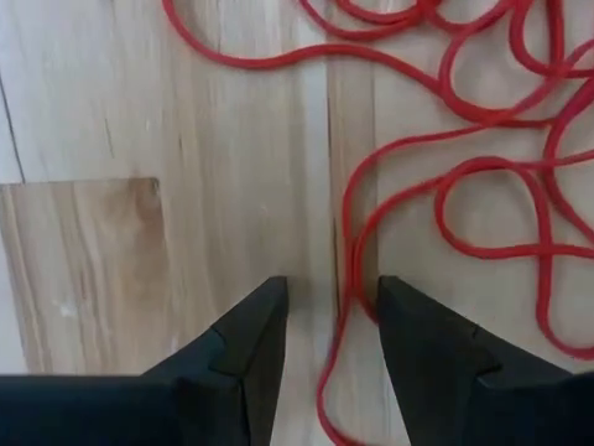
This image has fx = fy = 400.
### How long would a straight line from the surface at <364, 255> to the surface at <532, 262> be? Round it. Tell me briefly.
About 2 inches, straight-line.

### Depth reading at the surface at <532, 262>? Round it. Tell me briefly.
That's 4 inches.

### The surface at <576, 205> closer than 2 inches to the lens?
no

### Determine the distance from the surface at <576, 205> to the surface at <365, 195>. Round it. Tell me briefly.
I'd say 2 inches.

